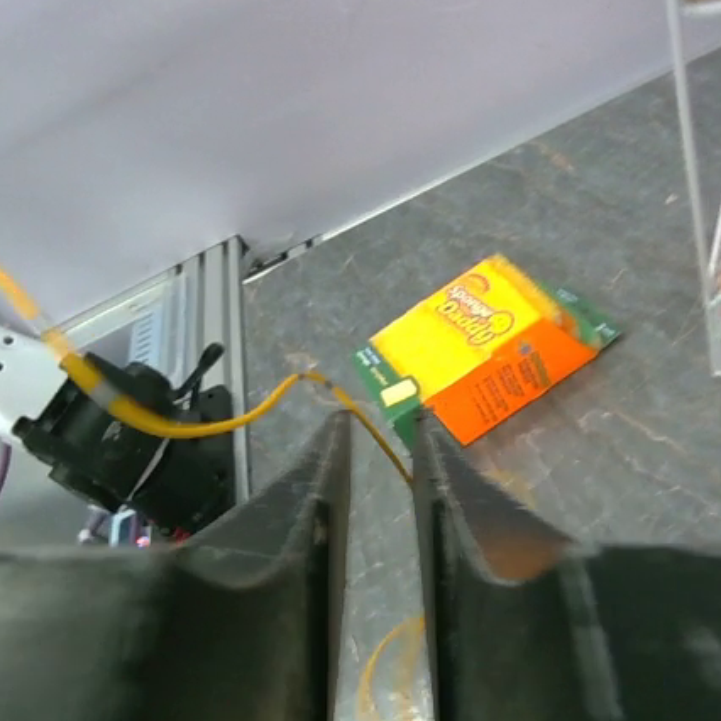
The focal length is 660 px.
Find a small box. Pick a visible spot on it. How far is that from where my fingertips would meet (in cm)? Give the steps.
Where the fingertips would meet: pixel (379, 429), depth ≈ 14.9 cm
Small box: pixel (484, 346), depth ≈ 40.0 cm
Forward = object depth − fingertip depth = 40.0 − 14.9 = 25.1 cm
Right of the fingertips ≈ 6.0 cm
Down from the fingertips ≈ -1.9 cm
Straight-line distance = √(forward² + right² + down²) = √(25.1² + 6.0² + (-1.9)²) = 25.9 cm
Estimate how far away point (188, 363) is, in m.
0.620
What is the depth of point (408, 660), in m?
0.374
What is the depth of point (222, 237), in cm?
71.7
